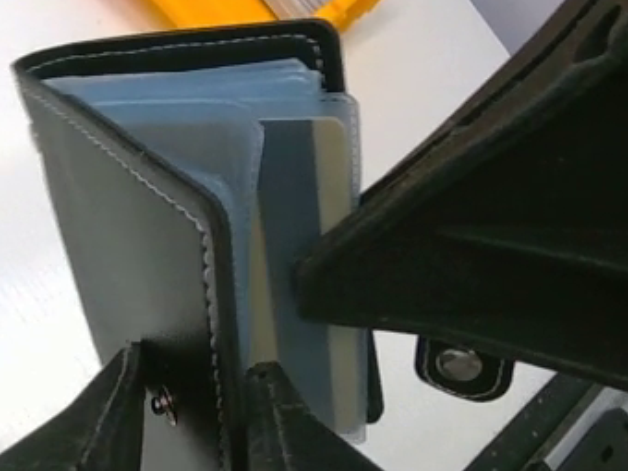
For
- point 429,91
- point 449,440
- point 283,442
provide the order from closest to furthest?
point 283,442 < point 449,440 < point 429,91

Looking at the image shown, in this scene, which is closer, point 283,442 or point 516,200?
point 283,442

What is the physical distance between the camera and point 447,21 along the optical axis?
2.115ft

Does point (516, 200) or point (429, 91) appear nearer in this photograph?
point (516, 200)

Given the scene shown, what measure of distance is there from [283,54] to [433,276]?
0.055m

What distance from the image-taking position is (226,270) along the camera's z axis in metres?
0.109

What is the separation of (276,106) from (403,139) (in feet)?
1.361

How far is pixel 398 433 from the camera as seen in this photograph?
16.88 inches

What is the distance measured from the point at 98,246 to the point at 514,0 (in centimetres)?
62.2

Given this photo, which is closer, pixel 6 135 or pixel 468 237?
pixel 468 237

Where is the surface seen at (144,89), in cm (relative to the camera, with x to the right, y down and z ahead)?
(-3.4, -2.9, 14.6)

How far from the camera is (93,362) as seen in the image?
35.0cm

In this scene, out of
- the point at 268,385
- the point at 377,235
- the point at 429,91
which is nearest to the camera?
the point at 268,385

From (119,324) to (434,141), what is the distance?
7.5cm

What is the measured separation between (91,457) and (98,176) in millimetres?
61

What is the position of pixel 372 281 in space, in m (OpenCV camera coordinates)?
(0.012, 0.010, 0.149)

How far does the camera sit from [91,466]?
0.278 feet

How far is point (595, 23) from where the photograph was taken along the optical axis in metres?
0.112

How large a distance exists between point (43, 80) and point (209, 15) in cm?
31.2

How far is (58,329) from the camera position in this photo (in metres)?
0.348

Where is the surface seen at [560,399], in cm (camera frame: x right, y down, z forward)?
(17.1, 11.5, 51.4)

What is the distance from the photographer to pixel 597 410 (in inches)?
20.72

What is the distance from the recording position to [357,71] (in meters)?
0.554
